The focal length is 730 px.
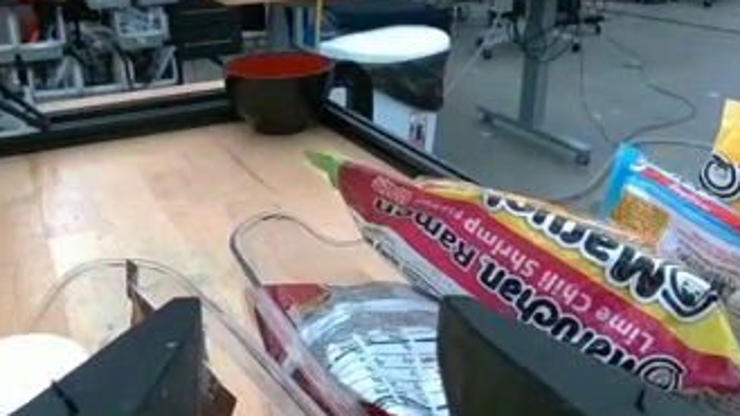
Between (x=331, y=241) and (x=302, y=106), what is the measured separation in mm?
231

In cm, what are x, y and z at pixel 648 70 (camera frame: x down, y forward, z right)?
(-66.1, 373.3, 130.9)

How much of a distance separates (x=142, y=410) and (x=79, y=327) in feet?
1.09

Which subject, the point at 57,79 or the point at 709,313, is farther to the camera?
the point at 57,79

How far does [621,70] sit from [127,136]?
11.466 ft

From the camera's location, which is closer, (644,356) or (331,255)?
(644,356)

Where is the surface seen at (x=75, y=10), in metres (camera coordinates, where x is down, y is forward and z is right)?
(-0.636, 2.197, -0.944)

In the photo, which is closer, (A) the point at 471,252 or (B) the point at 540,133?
(A) the point at 471,252

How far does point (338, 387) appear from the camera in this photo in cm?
19.1

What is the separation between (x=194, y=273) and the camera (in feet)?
1.39

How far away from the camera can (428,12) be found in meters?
2.37

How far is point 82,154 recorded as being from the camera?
0.58 metres

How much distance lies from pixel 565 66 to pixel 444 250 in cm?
381.7

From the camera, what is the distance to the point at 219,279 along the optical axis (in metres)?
0.42

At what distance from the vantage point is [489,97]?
3407 mm

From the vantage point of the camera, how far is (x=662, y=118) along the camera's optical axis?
3.21m

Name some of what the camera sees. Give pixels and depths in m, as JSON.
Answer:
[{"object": "packets", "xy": [538, 266], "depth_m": 0.221}]

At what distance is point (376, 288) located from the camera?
234mm
